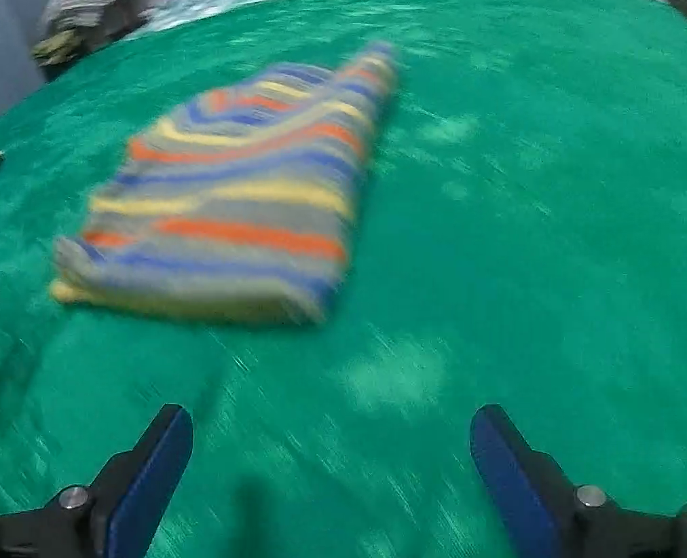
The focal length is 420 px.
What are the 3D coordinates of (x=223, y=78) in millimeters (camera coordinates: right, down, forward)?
(-130, -222, 409)

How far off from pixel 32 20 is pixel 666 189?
2.539 meters

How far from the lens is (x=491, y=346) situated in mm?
143

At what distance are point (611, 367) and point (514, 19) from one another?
46.5 centimetres

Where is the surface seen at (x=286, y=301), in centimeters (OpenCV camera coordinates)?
(-2.3, 0.9, 16.9)

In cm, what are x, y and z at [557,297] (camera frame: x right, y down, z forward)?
(8.4, 0.6, 14.9)

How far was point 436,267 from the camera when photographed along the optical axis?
173mm

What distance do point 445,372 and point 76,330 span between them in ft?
0.611

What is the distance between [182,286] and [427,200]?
0.126 m

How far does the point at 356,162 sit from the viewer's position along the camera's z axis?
0.225 meters

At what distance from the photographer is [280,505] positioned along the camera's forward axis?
0.389ft

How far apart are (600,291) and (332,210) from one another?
0.127 meters

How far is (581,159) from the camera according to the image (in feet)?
0.665

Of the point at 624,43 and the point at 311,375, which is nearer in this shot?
the point at 311,375

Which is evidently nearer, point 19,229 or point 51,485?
point 51,485

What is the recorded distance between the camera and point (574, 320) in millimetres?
141

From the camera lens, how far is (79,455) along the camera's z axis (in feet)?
0.461

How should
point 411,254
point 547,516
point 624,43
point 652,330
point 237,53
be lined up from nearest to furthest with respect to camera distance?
point 547,516
point 652,330
point 411,254
point 624,43
point 237,53

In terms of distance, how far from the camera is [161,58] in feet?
2.004

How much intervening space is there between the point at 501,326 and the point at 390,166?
0.401 feet

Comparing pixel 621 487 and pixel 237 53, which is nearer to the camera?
pixel 621 487

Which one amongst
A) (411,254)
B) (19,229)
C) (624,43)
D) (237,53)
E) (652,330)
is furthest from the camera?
(237,53)

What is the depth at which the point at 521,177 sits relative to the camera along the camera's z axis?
20.1 centimetres
